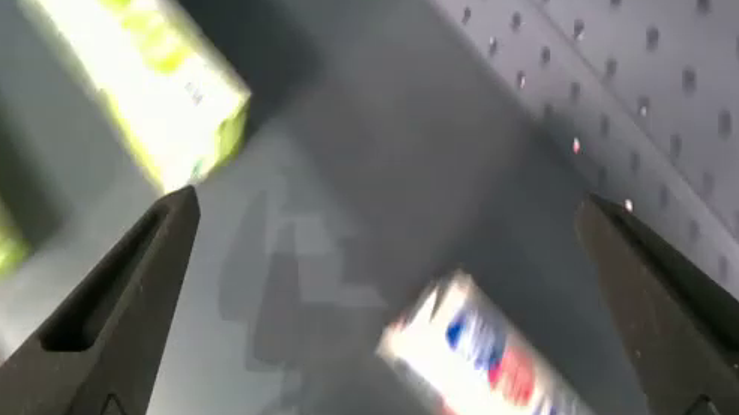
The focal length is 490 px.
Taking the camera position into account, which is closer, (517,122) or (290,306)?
(290,306)

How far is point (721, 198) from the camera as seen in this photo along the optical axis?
24.9 centimetres

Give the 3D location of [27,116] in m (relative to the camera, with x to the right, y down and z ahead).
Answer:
(-0.155, -0.041, 0.217)

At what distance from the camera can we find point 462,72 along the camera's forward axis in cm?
29.8

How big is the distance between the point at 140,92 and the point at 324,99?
10.3 centimetres

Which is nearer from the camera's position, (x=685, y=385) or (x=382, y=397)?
(x=685, y=385)

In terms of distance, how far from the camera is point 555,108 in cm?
28.8

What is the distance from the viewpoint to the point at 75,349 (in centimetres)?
7.7

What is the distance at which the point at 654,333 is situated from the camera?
92 millimetres

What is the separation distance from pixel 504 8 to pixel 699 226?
158 mm

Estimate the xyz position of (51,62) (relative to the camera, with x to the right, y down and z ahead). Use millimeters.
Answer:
(-150, -69, 227)

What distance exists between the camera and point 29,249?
0.204 metres

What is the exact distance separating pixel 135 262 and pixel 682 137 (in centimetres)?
25.5

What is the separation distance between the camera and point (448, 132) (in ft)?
0.930

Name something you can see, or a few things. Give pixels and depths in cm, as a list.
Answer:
- white-and-blue box (508, 385): 19.8 cm
- green box (134, 56): 18.5 cm

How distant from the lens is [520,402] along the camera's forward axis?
198 millimetres

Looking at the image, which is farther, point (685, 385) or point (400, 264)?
point (400, 264)

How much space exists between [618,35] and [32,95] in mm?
277
